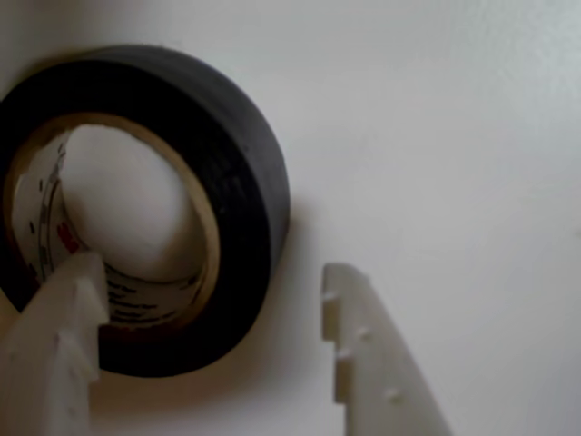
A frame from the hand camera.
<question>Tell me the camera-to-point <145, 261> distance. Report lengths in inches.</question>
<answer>4.3 inches</answer>
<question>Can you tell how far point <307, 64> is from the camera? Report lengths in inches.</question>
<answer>3.3 inches</answer>
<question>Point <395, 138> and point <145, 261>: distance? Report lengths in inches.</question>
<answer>4.9 inches</answer>
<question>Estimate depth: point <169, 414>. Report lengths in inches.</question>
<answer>5.1 inches</answer>
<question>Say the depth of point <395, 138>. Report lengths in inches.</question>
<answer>3.5 inches</answer>
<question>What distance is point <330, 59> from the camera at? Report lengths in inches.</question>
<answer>3.2 inches</answer>
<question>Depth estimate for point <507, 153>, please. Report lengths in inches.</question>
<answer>3.4 inches</answer>
